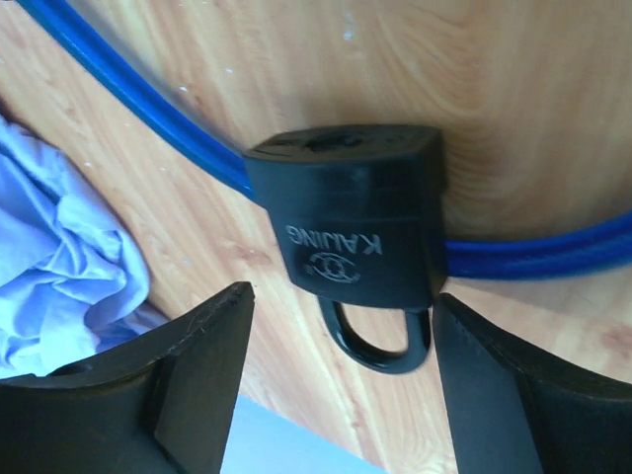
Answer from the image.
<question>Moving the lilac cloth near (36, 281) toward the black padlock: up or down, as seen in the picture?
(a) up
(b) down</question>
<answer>(a)</answer>
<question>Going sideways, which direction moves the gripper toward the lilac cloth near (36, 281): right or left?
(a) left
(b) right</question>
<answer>(a)</answer>
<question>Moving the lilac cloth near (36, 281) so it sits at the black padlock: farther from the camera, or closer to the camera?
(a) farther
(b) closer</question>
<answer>(b)</answer>
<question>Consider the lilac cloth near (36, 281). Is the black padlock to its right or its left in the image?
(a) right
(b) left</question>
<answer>(a)</answer>
